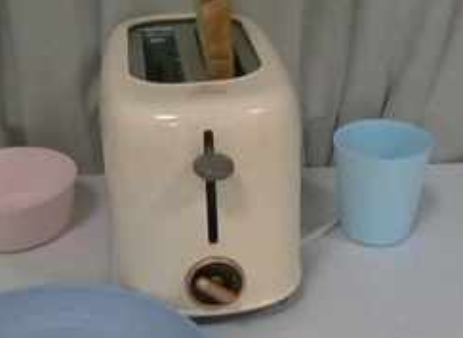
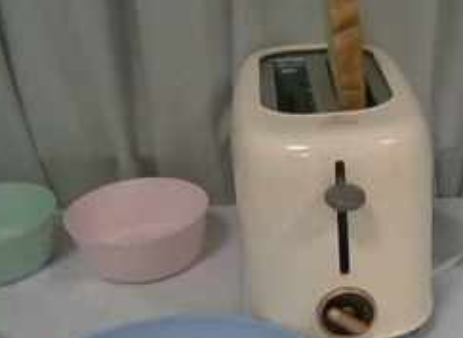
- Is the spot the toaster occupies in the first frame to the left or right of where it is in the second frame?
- left
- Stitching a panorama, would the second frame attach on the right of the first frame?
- no
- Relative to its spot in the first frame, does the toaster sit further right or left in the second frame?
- right
